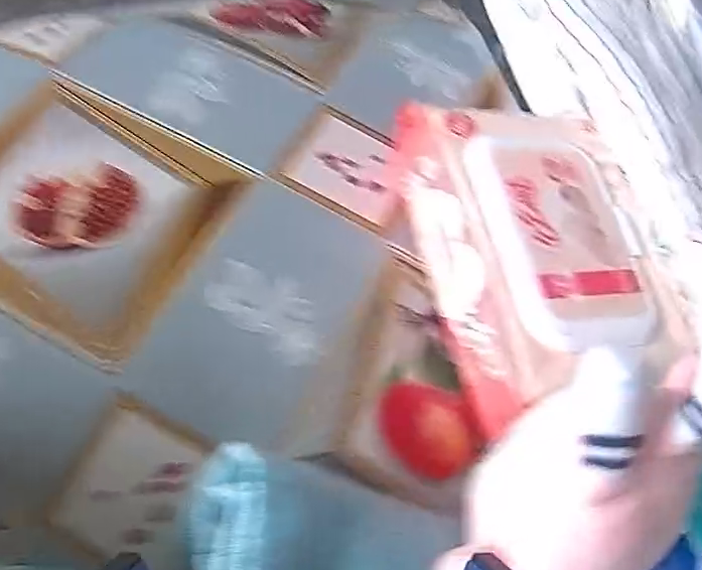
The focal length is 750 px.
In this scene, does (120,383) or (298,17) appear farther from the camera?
(298,17)

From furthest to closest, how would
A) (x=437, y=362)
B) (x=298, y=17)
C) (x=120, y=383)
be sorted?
(x=298, y=17) → (x=437, y=362) → (x=120, y=383)

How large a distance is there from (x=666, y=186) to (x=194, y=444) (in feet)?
0.843

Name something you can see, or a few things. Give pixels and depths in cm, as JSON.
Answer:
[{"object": "patterned cloth", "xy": [57, 270], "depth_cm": 31.8}]

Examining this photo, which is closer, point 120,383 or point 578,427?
point 578,427

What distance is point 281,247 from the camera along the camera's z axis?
1.171 ft

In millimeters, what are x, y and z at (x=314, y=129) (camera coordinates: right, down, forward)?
(-19, -85, 405)

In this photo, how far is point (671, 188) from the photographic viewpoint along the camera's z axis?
0.353 m

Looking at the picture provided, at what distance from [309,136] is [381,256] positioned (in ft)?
0.269

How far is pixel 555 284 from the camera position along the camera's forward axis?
32.2cm

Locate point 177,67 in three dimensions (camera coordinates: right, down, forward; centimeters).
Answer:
(-9.5, -12.5, 40.6)

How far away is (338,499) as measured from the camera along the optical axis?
0.794 feet

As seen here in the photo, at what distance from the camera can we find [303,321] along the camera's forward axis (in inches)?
13.32

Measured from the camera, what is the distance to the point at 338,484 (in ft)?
0.812

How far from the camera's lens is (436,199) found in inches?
13.72

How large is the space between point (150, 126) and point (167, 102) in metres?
0.021

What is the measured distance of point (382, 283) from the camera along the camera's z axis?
14.21 inches

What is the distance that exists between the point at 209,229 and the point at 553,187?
0.164 meters
